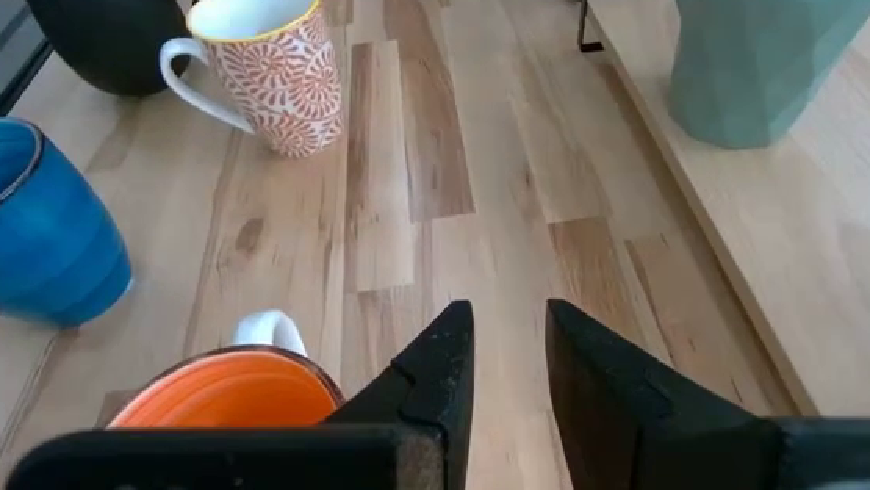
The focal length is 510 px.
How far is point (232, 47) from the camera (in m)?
0.305
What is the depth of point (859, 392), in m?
0.208
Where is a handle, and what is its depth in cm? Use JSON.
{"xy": [182, 46], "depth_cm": 32.1}
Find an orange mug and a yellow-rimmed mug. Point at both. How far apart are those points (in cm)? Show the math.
Orange mug: pixel (252, 384), depth: about 18.1 cm
Yellow-rimmed mug: pixel (262, 44), depth: about 30.5 cm
Offset in the image plane: about 17.5 cm
Depth offset = 30.5 - 18.1 = 12.4 cm
Straight-line distance = sqrt(offset in the image plane^2 + depth offset^2) = sqrt(17.5^2 + 12.4^2) = 21.4 cm
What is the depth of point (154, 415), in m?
0.166
